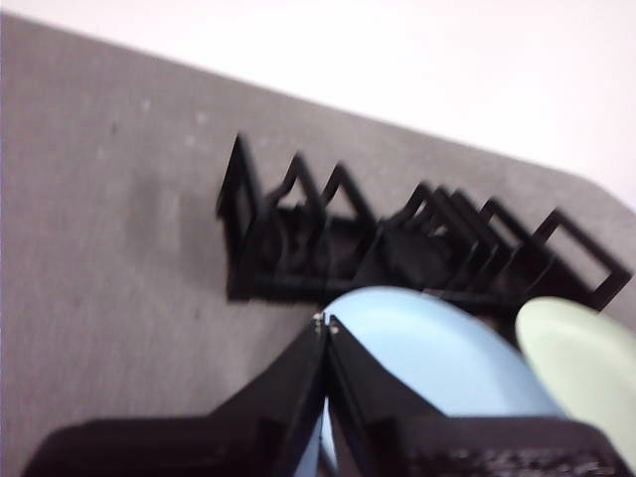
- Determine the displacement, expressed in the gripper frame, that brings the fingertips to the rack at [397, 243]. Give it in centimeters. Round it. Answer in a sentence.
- In the end effector's own frame, reaching the rack at [397, 243] takes a move of 7 cm right, 9 cm down and 31 cm forward.
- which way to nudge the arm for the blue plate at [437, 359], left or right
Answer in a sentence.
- Compared with the jaws, the blue plate at [437, 359] is off to the right.
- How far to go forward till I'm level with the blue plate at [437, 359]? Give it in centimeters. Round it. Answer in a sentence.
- To be level with the blue plate at [437, 359], the gripper must still advance 20 cm.
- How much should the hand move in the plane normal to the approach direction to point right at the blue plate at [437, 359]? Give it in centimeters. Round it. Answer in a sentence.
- Aligning the claw with the blue plate at [437, 359] in the end effector's frame takes 9 cm right and 15 cm down.
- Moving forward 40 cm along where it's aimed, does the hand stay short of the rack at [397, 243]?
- no
